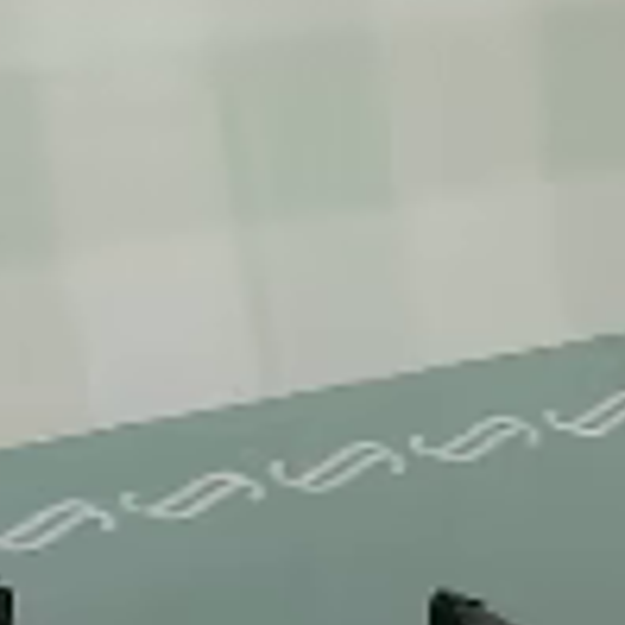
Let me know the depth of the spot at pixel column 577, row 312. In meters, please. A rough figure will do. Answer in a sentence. The estimated depth of the spot at pixel column 577, row 312 from the camera is 0.37 metres.
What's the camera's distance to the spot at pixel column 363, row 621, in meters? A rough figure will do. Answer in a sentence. The picture puts the spot at pixel column 363, row 621 at a depth of 0.35 metres.
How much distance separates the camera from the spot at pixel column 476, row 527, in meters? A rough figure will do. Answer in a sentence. From the lens, the spot at pixel column 476, row 527 is about 0.36 metres away.
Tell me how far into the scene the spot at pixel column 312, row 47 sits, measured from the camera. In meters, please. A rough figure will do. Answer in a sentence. The depth of the spot at pixel column 312, row 47 is 0.34 metres.
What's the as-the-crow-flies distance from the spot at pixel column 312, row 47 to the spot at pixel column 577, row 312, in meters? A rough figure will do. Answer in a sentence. Going straight from the spot at pixel column 312, row 47 to the spot at pixel column 577, row 312 covers 0.09 metres.
